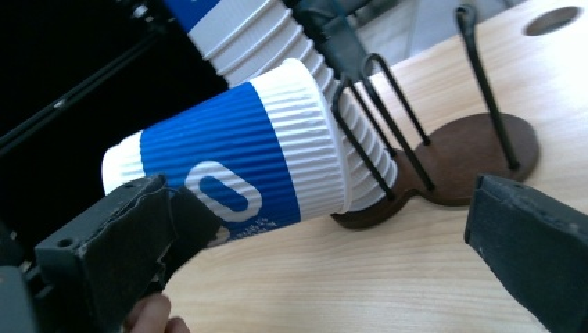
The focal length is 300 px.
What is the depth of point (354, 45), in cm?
194.4
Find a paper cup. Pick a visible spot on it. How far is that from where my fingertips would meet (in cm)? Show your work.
Where the fingertips would meet: at (316, 189), depth ≈ 11.2 cm
Paper cup: at (250, 149), depth ≈ 11.2 cm
Ahead = object depth - fingertip depth = 11.2 - 11.2 = 0.0 cm
Right of the fingertips ≈ -2.5 cm
Down from the fingertips ≈ -1.5 cm
Straight-line distance = √(ahead² + right² + down²) = √(0.0² + (-2.5)² + (-1.5)²) = 2.9 cm
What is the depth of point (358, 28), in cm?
320.1
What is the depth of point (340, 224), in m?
0.325
